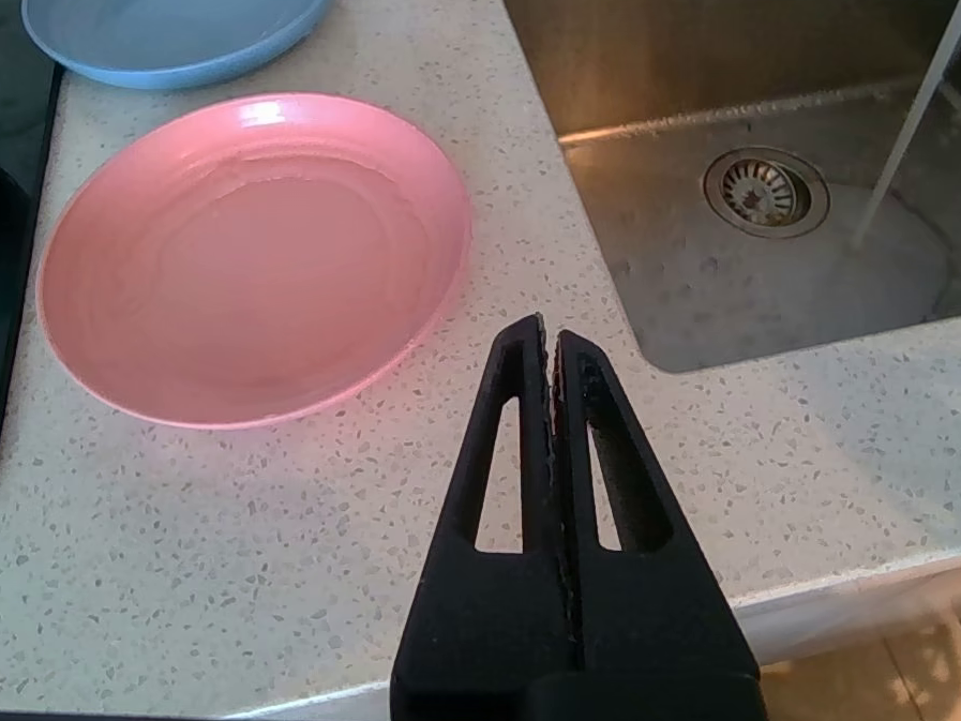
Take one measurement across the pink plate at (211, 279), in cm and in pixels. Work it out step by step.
Real size: about 20.9 cm
Endpoints: (52, 347), (459, 174)
Size in pixels = sqrt((459 - 52)^2 + (347 - 174)^2) = 442 px
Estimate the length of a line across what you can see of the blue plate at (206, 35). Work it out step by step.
Real size: about 17.3 cm
Endpoints: (29, 35), (306, 35)
Size in pixels = 306 - 29 = 277 px
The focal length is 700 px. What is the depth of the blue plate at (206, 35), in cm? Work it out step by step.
Distance from the camera = focal length * real size / size in pixels = 700 * 17.3 / 277 = 43.7 cm
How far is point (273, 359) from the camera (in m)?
0.335
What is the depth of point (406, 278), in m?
0.346
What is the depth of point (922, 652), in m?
0.883
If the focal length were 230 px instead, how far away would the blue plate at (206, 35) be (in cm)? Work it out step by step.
Distance from the camera = focal length * real size / size in pixels = 230 * 17.3 / 277 = 14.4 cm
